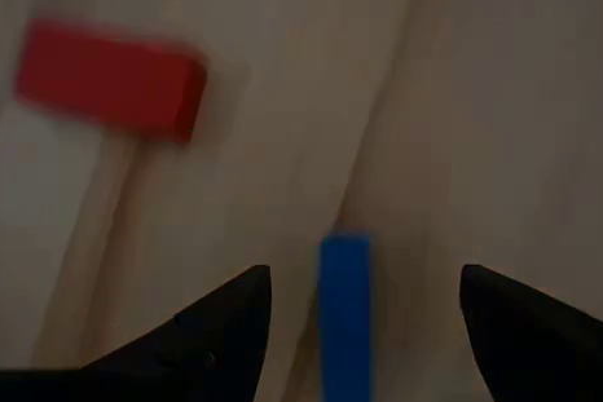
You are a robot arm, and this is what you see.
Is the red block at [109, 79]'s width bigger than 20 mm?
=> yes
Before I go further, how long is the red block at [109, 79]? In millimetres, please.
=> around 63 mm
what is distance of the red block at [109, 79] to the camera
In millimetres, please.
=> I'd estimate 142 mm.
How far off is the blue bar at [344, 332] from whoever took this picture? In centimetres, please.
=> Looks like 14.0 cm.
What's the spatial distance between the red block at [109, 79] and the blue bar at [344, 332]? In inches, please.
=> Roughly 4.6 in in a straight line.
